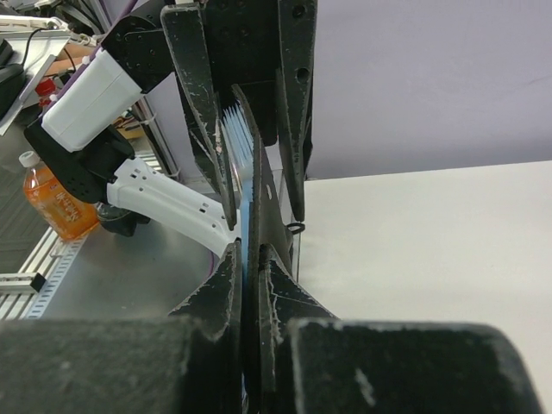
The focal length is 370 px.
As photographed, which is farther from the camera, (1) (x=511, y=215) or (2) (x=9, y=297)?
(2) (x=9, y=297)

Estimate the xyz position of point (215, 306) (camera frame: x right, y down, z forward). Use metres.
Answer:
(-0.014, 0.023, 0.084)

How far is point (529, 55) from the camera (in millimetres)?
616

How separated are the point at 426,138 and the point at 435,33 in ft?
0.657

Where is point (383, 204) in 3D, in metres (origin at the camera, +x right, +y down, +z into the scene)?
(0.197, -0.004, 0.699)

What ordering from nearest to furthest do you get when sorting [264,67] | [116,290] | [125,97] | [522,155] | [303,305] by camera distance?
1. [303,305]
2. [264,67]
3. [125,97]
4. [116,290]
5. [522,155]

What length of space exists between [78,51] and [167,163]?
0.294 m

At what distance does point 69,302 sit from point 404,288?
0.584m

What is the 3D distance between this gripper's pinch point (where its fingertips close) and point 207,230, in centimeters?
34.9

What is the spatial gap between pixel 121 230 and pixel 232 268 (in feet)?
2.275

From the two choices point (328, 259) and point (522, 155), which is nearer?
point (328, 259)

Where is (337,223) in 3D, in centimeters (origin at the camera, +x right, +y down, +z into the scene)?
(11.1, 3.1, 68.8)

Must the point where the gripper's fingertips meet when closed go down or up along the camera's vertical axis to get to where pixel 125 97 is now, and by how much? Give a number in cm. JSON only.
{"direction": "up", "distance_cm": 12.5}

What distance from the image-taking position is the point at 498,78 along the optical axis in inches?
25.43

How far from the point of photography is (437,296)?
55.1 cm

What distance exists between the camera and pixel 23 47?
1.719ft

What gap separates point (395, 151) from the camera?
30.25 inches

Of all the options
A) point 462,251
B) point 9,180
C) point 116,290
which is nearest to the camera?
point 462,251

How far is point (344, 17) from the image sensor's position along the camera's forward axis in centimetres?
60.1

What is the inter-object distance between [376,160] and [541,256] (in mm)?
333

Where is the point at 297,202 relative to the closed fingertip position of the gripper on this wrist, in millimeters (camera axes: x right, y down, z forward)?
(22, -20, 61)

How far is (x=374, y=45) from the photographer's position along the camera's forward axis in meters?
0.627

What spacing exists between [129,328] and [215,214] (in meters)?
0.470

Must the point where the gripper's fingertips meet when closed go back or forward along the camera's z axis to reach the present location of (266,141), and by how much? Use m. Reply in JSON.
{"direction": "forward", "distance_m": 0.110}

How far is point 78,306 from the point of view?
2.147 feet

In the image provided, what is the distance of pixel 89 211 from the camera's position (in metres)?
0.764
